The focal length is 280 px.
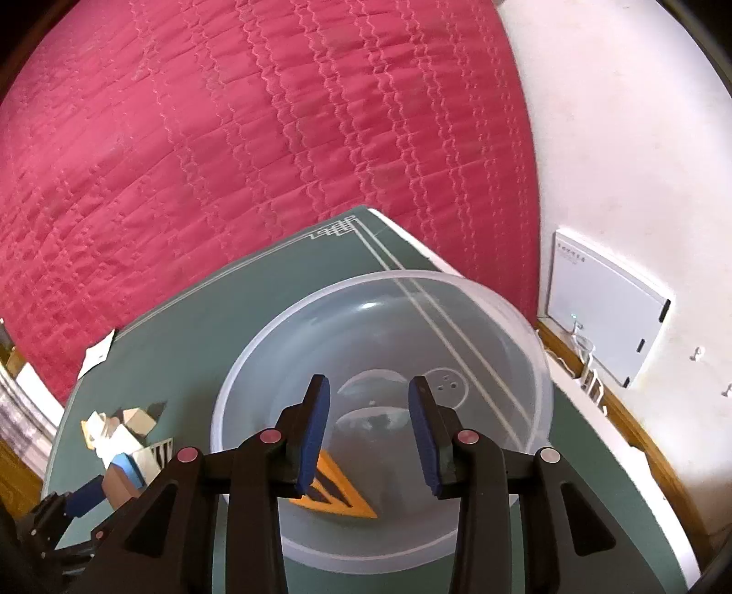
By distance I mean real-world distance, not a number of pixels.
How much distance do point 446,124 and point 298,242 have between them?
39.4 cm

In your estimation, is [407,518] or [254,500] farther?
[407,518]

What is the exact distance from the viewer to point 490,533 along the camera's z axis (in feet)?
0.131

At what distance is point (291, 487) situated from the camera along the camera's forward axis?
0.061m

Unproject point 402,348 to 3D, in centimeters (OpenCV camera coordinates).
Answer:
(2.8, 3.1, 22.4)

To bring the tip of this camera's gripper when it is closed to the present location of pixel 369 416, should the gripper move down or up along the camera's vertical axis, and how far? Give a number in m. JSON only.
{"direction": "down", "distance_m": 0.036}

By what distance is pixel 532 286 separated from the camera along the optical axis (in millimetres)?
819

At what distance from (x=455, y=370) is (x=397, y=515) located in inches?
4.25

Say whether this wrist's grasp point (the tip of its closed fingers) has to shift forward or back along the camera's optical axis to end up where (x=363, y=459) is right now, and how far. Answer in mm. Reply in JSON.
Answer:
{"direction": "forward", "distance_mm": 32}

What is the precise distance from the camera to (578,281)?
2.130 ft

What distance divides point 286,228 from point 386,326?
1.190 ft

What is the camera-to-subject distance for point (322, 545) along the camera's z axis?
0.107 m

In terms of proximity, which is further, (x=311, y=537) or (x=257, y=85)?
(x=257, y=85)

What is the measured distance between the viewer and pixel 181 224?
442 millimetres

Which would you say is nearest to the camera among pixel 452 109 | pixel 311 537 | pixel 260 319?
pixel 311 537

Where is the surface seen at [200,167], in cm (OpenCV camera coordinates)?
(-30.5, -25.9, 40.2)

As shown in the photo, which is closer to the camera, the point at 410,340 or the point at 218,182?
the point at 410,340

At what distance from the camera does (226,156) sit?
0.409 metres

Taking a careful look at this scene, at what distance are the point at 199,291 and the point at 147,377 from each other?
0.200 m

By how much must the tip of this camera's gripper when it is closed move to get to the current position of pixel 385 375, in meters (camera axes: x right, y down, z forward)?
(0.013, 0.013, 0.076)

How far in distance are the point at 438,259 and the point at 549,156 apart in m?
0.582

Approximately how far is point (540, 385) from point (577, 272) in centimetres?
73.9

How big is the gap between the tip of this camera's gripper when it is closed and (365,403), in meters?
0.070

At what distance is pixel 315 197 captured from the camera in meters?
0.501

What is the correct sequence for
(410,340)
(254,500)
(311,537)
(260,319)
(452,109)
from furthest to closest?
(452,109), (260,319), (410,340), (311,537), (254,500)

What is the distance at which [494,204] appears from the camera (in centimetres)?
61.1

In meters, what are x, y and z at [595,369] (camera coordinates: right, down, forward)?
(0.725, 0.192, 0.663)
